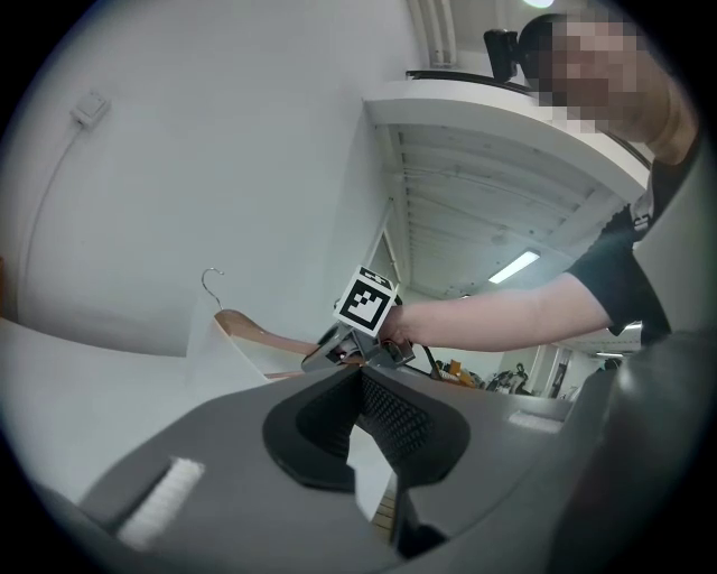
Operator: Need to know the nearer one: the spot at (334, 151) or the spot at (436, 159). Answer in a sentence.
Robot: The spot at (334, 151) is closer to the camera.
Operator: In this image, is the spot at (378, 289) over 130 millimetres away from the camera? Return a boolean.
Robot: true
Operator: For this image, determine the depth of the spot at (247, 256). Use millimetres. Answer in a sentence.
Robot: It's about 630 millimetres away.
